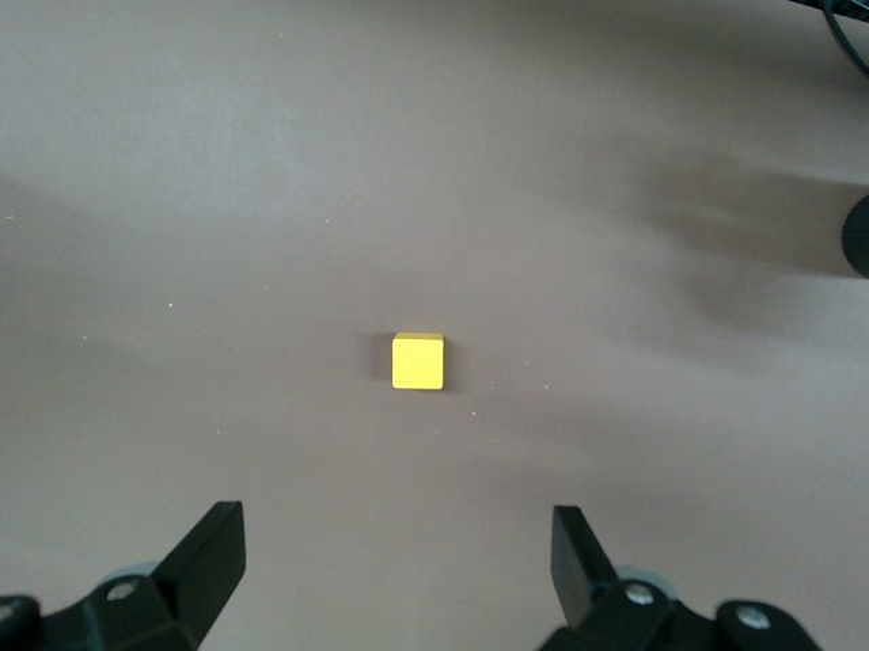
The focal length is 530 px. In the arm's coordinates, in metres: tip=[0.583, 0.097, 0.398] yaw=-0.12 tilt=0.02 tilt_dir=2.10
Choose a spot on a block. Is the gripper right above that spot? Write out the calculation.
Block: at (417, 351)
Going straight down, the gripper lands at: (428, 354)
Error right in the picture ≈ -0.011 m
Error up in the picture ≈ 0.004 m
Picture right, in the arm's axes = (cos(yaw), sin(yaw)) = (cos(-0.12), sin(-0.12)) = (0.993, -0.120)
Picture up, in the arm's axes = (-sin(yaw), cos(yaw)) = (0.120, 0.993)
Move = error right · picture right + error up · picture up = -0.011 · (0.993, -0.120) + 0.004 · (0.120, 0.993) = (-0.010, 0.005) m
Goal = tip + move = (0.583, 0.097) + (-0.010, 0.005) = (0.573, 0.102) m
Length of the move = √((-0.010)² + 0.005²) = 0.011 m
Lined up (within 0.02 m)? 0.011 < 0.02, so yes
